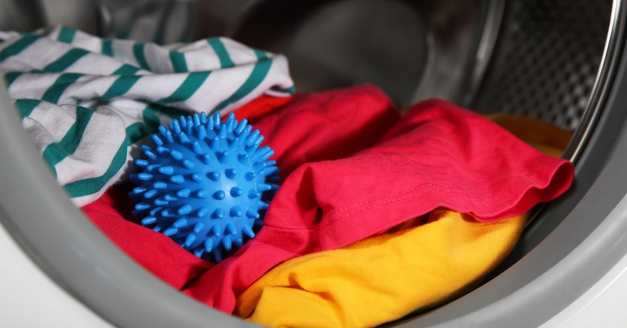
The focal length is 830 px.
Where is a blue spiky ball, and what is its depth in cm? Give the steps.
Position in the image: (205, 184)
Edge pixels: (157, 231), (257, 130)
Apparent span = √((257 − 157)² + (231 − 130)²) = 142 px
Physical span ≈ 6.7 cm
Depth = focal length × physical span / apparent span = 830 × 6.7 / 142 = 39.2 cm
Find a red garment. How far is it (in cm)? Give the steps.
Position in the image: (358, 184)
Edge pixels: (122, 247), (565, 161)
Apparent span = √((565 − 122)² + (247 − 161)²) = 451 px
Physical span ≈ 23.0 cm
Depth = focal length × physical span / apparent span = 830 × 23.0 / 451 = 42.3 cm
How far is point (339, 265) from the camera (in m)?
0.381
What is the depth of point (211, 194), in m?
0.386
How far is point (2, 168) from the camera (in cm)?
31.7
